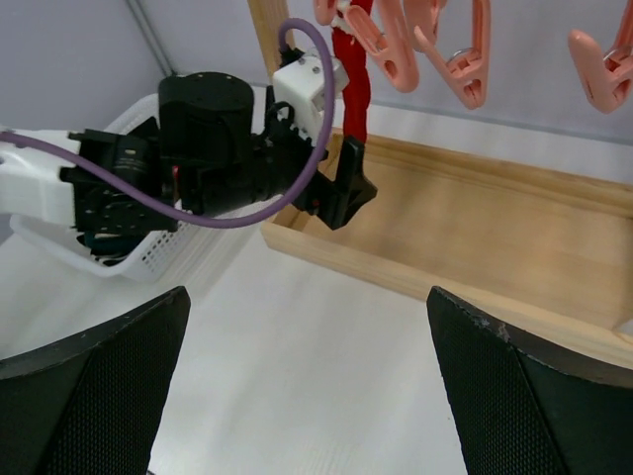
Quick one: the spot at pixel (205, 91) or the spot at pixel (600, 231), which is farther out from the camera? -> I think the spot at pixel (600, 231).
For this image, determine the depth of the spot at pixel (270, 26). (Unit: inches) -> About 16 inches.
Give me the depth of the spot at pixel (334, 347). (Unit: inches) -> Estimated at 20 inches.
Between the spot at pixel (17, 385) and the spot at pixel (21, 347), which is at greater depth? -> Probably the spot at pixel (21, 347).
Give me the range from the camera to the spot at pixel (469, 178). (Unit: inches) -> 24 inches from the camera.
The spot at pixel (334, 347) from the spot at pixel (469, 178), distance? (Unit: inches) -> I'd say 13 inches.
I'm wondering how far the spot at pixel (205, 91) is from the spot at pixel (600, 231). (Unit: inches) -> It's about 21 inches.
how far apart the spot at pixel (21, 347) and the spot at pixel (270, 26)
(Unit: inches) -> 23 inches
